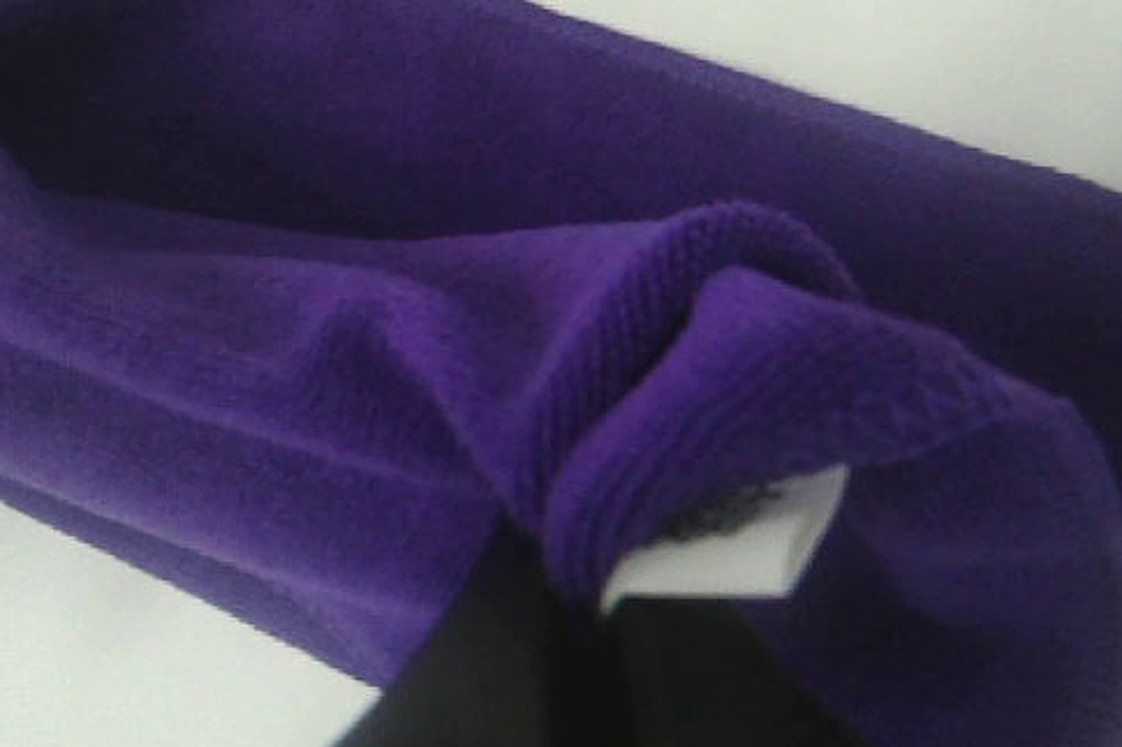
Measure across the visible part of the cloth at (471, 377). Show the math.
True size ≈ 12.0 cm
Edges: (372, 678), (587, 26)
Size in pixels = sqrt((587 - 372)^2 + (678 - 26)^2) = 687 px
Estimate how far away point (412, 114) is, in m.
0.212
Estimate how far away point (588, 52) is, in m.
0.203
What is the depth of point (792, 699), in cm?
7.9
